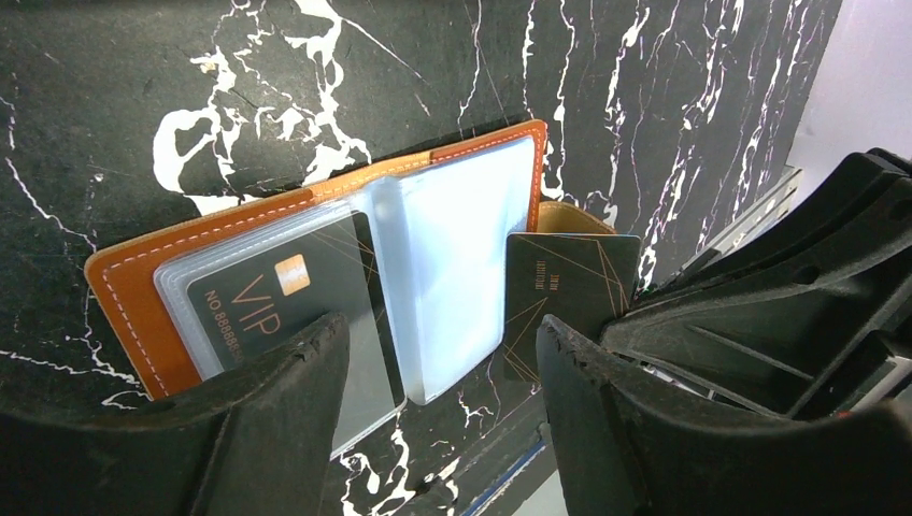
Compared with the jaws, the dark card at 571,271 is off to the right.
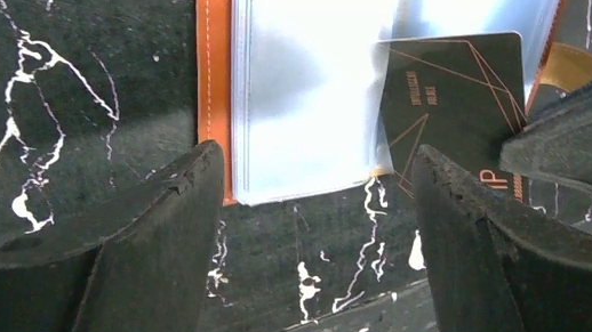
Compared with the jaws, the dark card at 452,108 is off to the right.
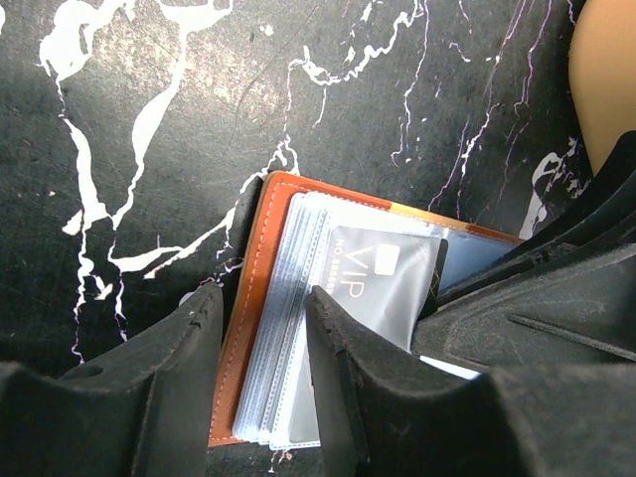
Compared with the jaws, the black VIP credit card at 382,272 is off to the right.
